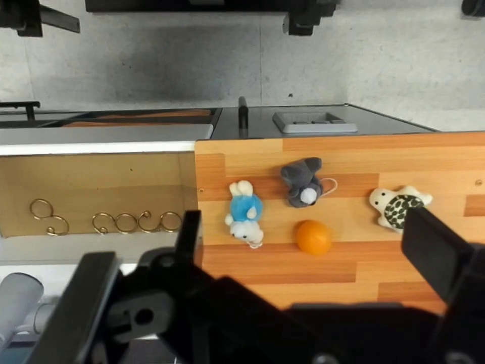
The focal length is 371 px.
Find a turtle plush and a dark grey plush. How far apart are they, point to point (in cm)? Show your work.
Turtle plush: pixel (396, 205), depth: about 43.8 cm
Dark grey plush: pixel (301, 181), depth: about 42.2 cm
Offset across the image: about 11.7 cm
Depth offset = 43.8 - 42.2 = 1.6 cm
Total distance = sqrt(offset across the image^2 + depth offset^2) = sqrt(11.7^2 + 1.6^2) = 11.8 cm
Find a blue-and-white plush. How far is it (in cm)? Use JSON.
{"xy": [245, 208], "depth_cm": 43.8}
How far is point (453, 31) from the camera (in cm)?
101.0
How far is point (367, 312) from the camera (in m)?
0.094
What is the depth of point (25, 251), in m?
0.543
